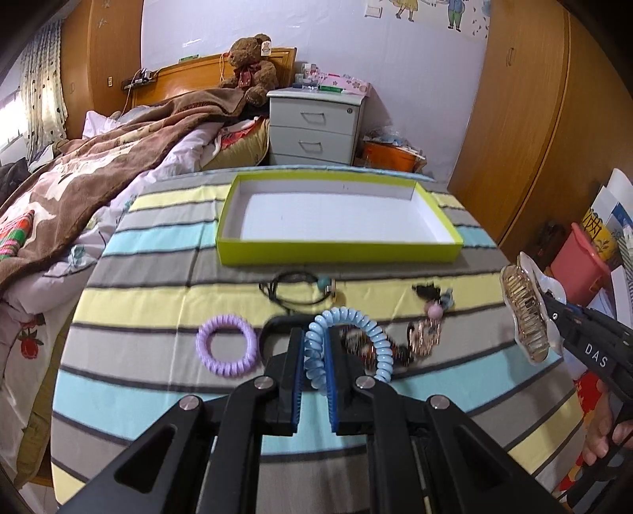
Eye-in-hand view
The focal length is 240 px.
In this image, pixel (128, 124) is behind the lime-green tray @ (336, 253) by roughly 23.6 in.
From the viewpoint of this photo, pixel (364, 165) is 43.3 in away.
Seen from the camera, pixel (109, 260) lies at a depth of 8.8 in.
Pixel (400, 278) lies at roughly 9.7 in from the camera.
